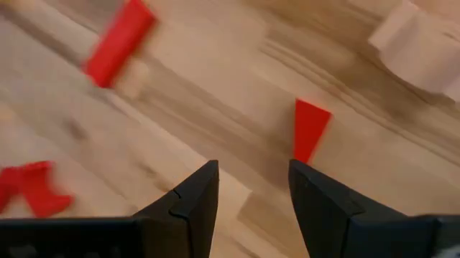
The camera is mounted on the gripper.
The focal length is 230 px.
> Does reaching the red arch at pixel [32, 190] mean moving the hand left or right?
Left
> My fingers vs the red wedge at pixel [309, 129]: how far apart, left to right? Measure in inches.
Right by 1.8 inches
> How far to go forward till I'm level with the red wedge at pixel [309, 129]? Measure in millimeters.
Around 73 millimeters
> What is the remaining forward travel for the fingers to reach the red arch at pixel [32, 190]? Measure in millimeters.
Around 130 millimeters
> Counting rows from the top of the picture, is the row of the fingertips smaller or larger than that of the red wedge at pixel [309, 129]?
Larger
